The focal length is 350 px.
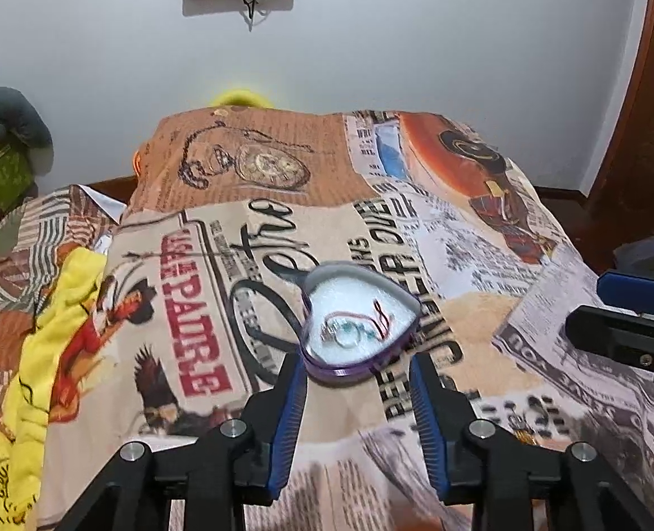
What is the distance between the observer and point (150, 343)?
0.857ft

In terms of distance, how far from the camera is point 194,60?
3.608 feet

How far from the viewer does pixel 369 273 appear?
0.297m

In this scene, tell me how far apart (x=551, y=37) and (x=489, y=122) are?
0.607m

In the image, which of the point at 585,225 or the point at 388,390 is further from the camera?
the point at 585,225

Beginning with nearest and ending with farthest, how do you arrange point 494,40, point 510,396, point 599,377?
point 510,396, point 599,377, point 494,40

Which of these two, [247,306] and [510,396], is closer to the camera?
[510,396]

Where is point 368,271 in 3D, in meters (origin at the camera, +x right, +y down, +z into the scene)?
(0.036, 0.005, 0.296)

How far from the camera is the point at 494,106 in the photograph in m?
1.424

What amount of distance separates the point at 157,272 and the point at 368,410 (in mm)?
237

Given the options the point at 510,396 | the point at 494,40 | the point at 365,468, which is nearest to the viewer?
the point at 365,468

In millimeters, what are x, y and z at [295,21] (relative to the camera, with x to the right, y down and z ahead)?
(-142, -928, 1075)

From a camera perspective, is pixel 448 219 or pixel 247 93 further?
pixel 247 93

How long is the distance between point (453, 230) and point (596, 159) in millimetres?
2076

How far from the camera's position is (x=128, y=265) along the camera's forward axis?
1.102ft

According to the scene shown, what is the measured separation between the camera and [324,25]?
110.3 cm

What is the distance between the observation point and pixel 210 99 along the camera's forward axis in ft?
4.018

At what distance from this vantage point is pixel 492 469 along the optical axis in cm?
5.8

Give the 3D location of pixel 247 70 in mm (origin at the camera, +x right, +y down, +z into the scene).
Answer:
(-327, -762, 1177)

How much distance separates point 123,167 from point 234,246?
130.3 centimetres

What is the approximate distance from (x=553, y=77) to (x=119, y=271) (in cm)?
196.0

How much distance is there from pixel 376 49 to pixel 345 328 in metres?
1.322

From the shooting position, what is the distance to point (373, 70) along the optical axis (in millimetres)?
1256
